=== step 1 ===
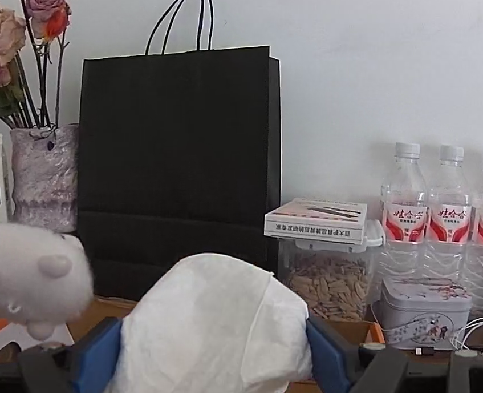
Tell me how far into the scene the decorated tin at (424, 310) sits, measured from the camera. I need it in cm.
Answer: 42.6 centimeters
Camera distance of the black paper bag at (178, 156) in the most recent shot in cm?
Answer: 48.8 centimeters
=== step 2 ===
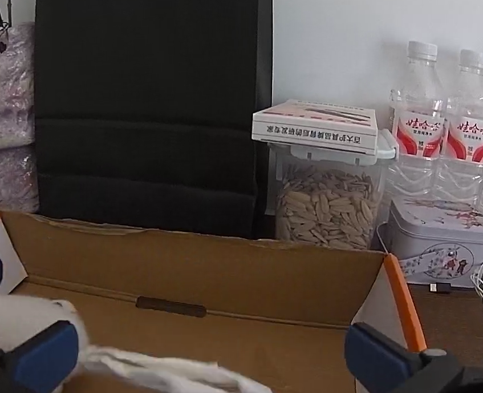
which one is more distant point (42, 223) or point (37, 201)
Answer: Point (37, 201)
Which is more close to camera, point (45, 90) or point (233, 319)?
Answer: Point (233, 319)
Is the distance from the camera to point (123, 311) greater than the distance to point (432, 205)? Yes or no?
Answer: No
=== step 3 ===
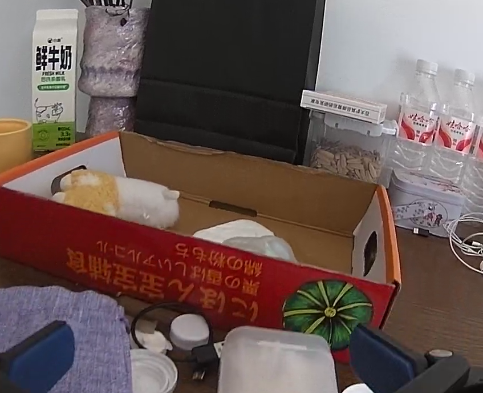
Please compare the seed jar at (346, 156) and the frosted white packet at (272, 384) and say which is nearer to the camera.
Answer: The frosted white packet
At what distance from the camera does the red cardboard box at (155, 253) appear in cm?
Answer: 28.3 centimeters
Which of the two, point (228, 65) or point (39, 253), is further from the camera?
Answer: Point (228, 65)
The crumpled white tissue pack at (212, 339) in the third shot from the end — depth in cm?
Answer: 12.1 centimeters
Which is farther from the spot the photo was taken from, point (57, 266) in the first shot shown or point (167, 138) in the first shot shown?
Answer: Point (167, 138) in the first shot shown
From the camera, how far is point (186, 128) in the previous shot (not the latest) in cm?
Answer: 40.0 centimeters
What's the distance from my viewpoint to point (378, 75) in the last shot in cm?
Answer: 62.2 centimeters
